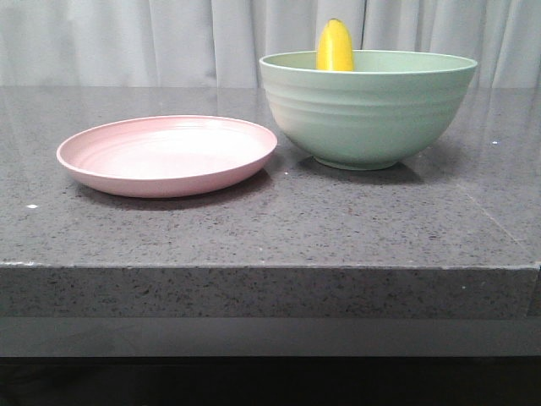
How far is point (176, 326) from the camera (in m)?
0.293
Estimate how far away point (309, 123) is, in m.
0.350
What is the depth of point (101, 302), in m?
0.263
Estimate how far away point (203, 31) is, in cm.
80.0
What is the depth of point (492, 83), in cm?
83.1
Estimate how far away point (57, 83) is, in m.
0.838
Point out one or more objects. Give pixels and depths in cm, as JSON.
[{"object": "pale curtain", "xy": [44, 43], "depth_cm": 80.5}]
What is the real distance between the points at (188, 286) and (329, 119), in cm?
17.4
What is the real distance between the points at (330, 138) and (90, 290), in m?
0.215
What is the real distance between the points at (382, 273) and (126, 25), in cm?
76.9
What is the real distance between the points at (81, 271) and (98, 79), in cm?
69.5
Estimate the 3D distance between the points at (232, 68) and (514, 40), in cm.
54.2
